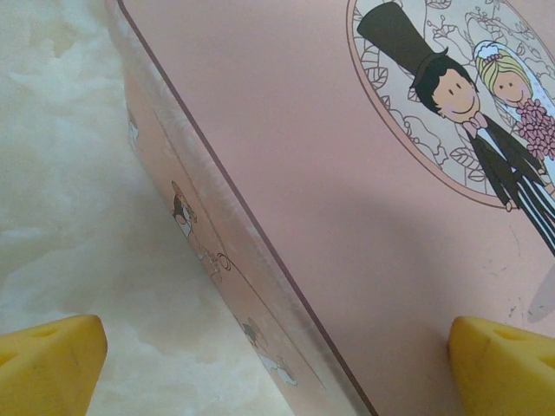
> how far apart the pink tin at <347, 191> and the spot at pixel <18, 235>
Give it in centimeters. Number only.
13.7
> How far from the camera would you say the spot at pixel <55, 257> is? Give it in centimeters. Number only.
14.5
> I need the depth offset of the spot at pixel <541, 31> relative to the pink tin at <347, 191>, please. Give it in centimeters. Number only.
6.5
